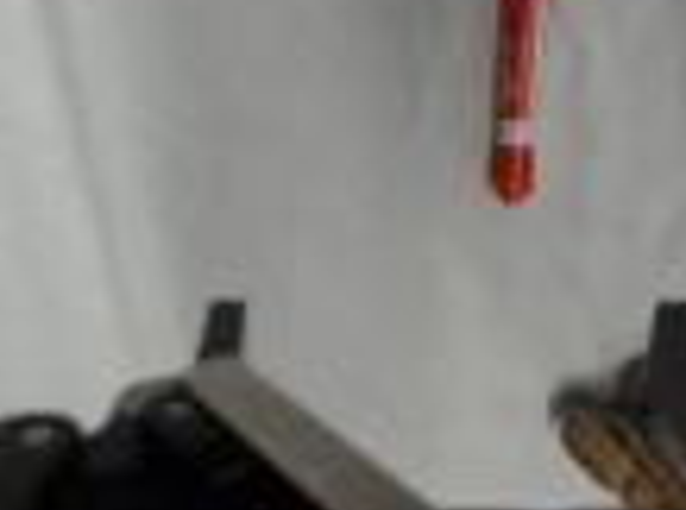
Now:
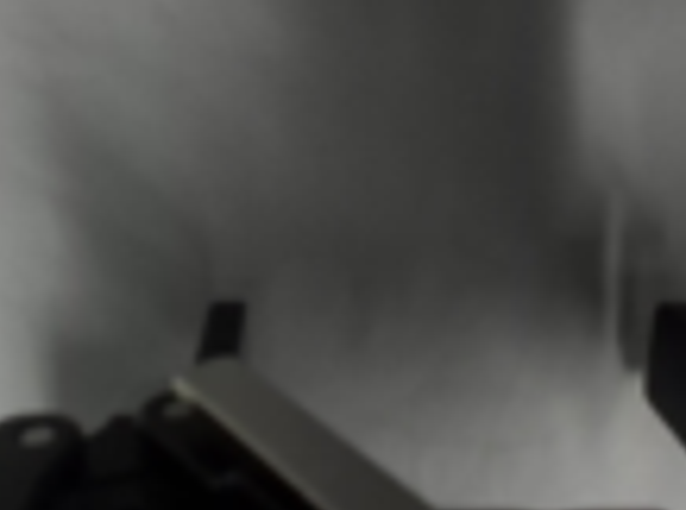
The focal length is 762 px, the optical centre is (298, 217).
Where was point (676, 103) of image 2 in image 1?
out of view
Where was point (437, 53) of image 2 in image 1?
out of view
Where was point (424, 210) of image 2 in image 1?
out of view
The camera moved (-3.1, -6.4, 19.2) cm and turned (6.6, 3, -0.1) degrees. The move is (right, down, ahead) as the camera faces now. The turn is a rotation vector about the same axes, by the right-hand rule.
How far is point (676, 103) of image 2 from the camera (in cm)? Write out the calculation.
Same point in image 1: out of view, so can't triangulate
Depth by eye ≈ 14.6 cm
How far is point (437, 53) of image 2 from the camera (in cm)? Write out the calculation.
Same point in image 1: out of view, so can't triangulate
Depth by eye ≈ 14.5 cm
